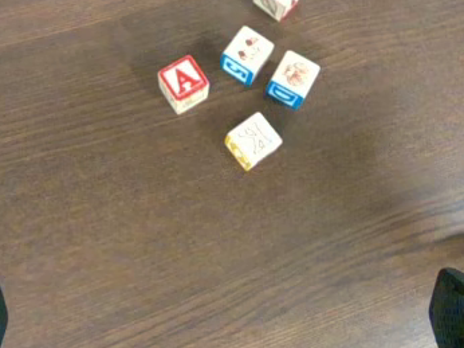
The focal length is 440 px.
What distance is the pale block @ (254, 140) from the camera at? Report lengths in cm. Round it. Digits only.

33

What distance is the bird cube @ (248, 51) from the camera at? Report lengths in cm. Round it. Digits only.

35

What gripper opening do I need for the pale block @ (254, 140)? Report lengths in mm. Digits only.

36

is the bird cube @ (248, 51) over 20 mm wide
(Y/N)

Y

